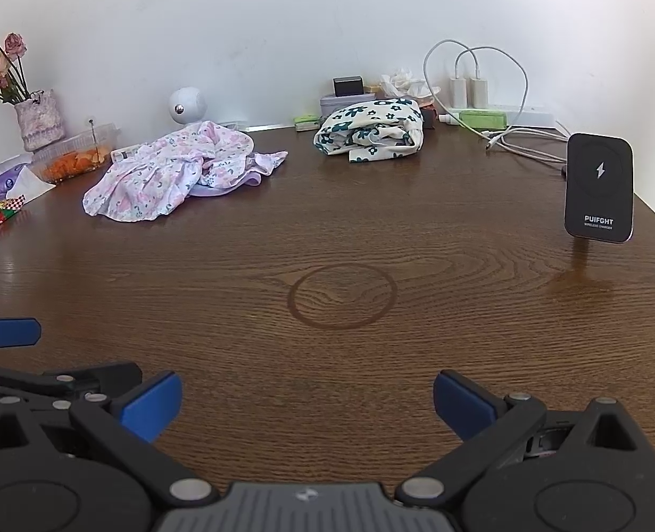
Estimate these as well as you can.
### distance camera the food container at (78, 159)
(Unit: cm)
About 81.0 centimetres

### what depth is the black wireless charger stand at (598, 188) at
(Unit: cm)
About 27.0 centimetres

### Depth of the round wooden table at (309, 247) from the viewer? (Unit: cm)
About 35.3 centimetres

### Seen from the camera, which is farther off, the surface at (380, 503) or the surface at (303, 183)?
The surface at (303, 183)

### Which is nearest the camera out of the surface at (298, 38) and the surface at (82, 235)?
The surface at (82, 235)

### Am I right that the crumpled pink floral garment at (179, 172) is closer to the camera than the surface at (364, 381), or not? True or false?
False

